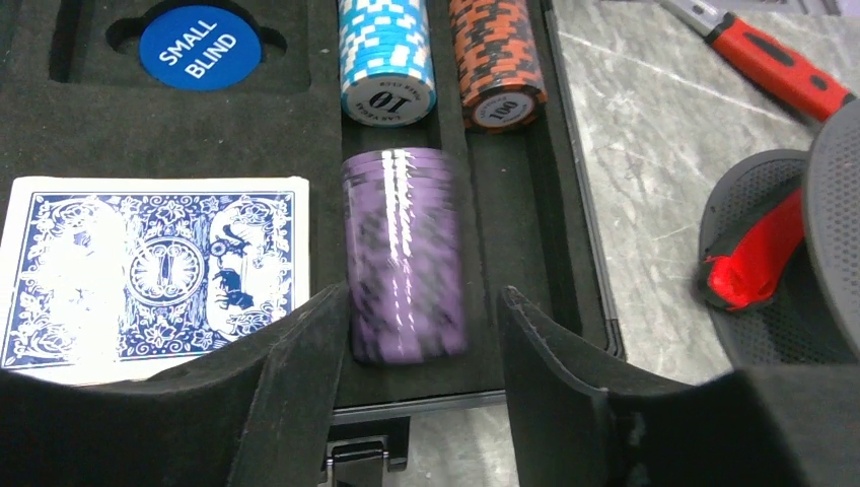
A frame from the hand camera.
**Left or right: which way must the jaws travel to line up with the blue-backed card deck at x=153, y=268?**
left

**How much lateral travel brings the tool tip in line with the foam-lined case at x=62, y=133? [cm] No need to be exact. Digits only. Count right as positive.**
-12

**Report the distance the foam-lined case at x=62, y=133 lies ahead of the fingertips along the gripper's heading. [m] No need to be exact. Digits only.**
0.04

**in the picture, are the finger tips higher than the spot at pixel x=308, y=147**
no

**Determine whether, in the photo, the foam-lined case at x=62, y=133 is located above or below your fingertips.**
above

